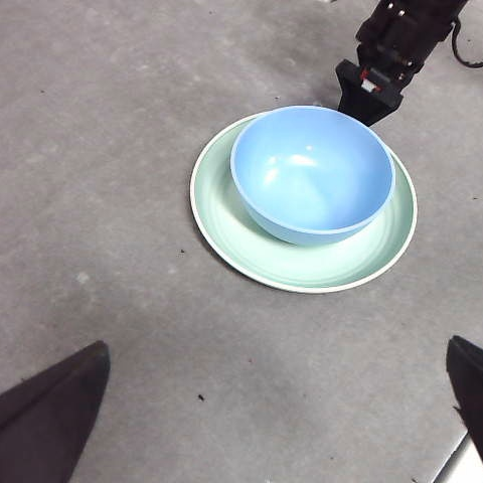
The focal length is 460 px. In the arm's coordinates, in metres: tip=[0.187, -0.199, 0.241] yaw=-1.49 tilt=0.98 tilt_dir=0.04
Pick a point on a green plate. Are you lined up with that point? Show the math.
Green plate: pixel (340, 266)
Going straight down, the gripper lands: below the picture
Gap right in the picture ≈ 0.063 m
Gap up in the picture ≈ 0.161 m
Picture right, in the arm's axes = (cos(yaw), sin(yaw)) = (cos(-1.49), sin(-1.49)) = (0.081, -0.997)
Picture up, in the arm's axes = (-sin(yaw), cos(yaw)) = (0.997, 0.081)
Move = gap right × picture right + gap up × picture up = 0.063 × (0.081, -0.997) + 0.161 × (0.997, 0.081) = (0.166, -0.050) m
Target = tip + move = (0.187, -0.199) + (0.166, -0.050) = (0.353, -0.249) m
Distance to move = √(0.166² + (-0.050)²) = 0.173 m
Lined up (within 0.02 m)? 0.173 ≥ 0.02, so no
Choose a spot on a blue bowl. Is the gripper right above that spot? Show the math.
Blue bowl: pixel (314, 173)
Going straight down, the gripper lands: below the picture
Gap right in the picture ≈ 0.044 m
Gap up in the picture ≈ 0.260 m
Picture right, in the arm's axes = (cos(yaw), sin(yaw)) = (cos(-1.49), sin(-1.49)) = (0.081, -0.997)
Picture up, in the arm's axes = (-sin(yaw), cos(yaw)) = (0.997, 0.081)
Move = gap right × picture right + gap up × picture up = 0.044 × (0.081, -0.997) + 0.260 × (0.997, 0.081) = (0.263, -0.023) m
Target = tip + move = (0.187, -0.199) + (0.263, -0.023) = (0.450, -0.222) m
Distance to move = √(0.263² + (-0.023)²) = 0.264 m
Lined up (within 0.02 m)? 0.264 ≥ 0.02, so no
